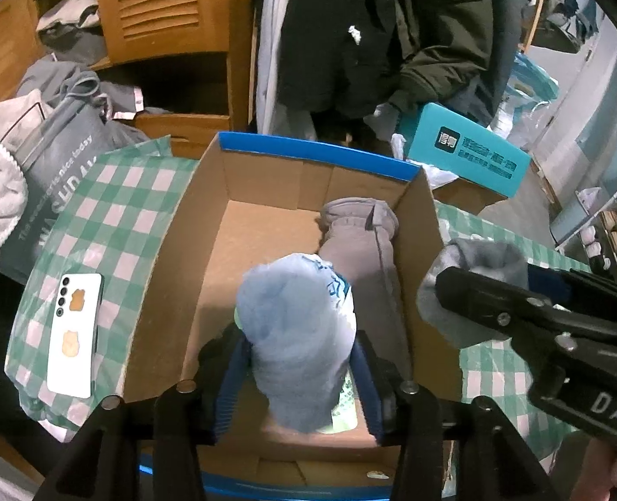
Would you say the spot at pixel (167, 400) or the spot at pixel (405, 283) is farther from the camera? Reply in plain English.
It's the spot at pixel (405, 283).
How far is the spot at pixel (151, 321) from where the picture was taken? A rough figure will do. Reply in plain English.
The depth is 0.16 meters.
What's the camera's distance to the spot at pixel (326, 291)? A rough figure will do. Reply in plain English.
Its depth is about 0.11 meters.
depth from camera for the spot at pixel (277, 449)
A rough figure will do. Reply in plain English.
The camera is 0.20 meters from the spot at pixel (277, 449).
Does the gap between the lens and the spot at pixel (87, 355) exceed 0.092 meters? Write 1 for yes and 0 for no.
1
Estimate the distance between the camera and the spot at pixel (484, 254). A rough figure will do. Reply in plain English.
I'd estimate 0.11 meters.
